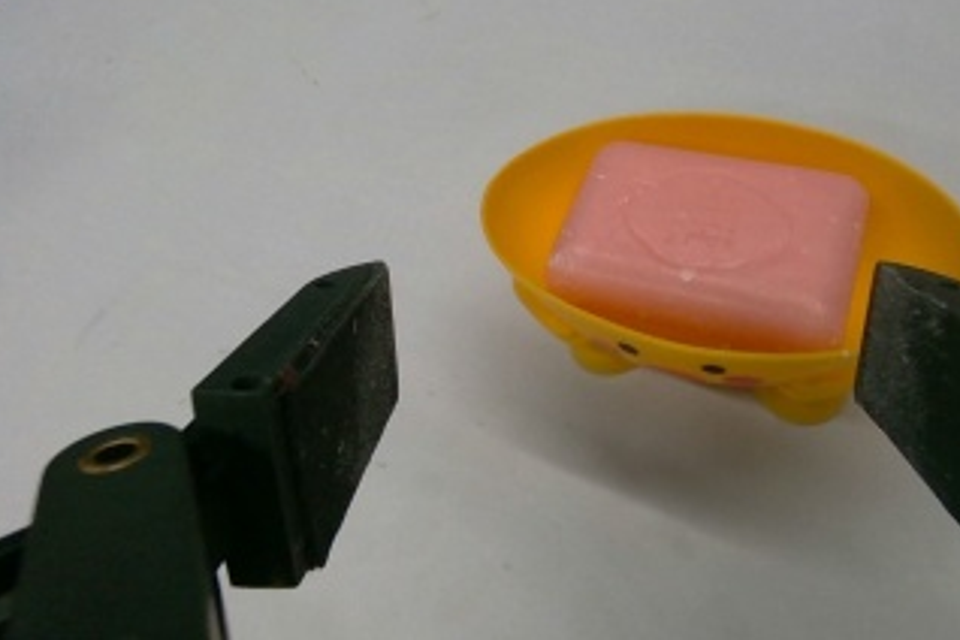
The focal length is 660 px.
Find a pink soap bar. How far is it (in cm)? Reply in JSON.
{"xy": [707, 243], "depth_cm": 16.9}
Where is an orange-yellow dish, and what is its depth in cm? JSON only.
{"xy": [922, 233], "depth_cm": 16.8}
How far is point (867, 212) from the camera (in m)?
0.175
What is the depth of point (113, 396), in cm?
24.7
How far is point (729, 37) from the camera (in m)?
0.292
